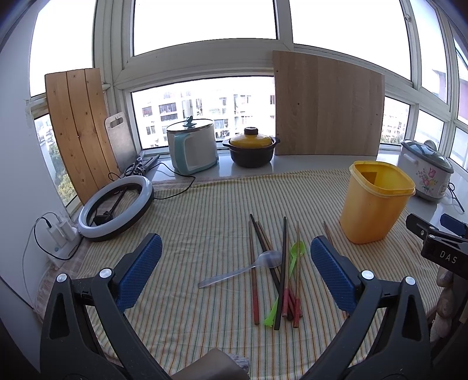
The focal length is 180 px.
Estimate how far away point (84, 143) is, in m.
0.38
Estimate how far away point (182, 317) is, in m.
0.20
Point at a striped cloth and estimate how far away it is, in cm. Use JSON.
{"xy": [181, 321], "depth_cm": 19.8}
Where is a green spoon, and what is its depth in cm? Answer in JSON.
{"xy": [268, 321], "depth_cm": 19.1}
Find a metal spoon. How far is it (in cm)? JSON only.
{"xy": [270, 259], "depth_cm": 29.0}
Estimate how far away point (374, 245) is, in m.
0.28
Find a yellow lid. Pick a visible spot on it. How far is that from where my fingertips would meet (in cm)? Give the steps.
Where the fingertips would meet: at (234, 232), depth ≈ 13.1 cm
Yellow lid: at (251, 140), depth ≈ 55.6 cm
Forward = object depth - fingertip depth = 55.6 - 13.1 = 42.5 cm
Right of the fingertips ≈ 5.3 cm
Down from the fingertips ≈ -17.6 cm
Distance = √(forward² + right² + down²) = √(42.5² + 5.3² + (-17.6)²) = 46.3 cm
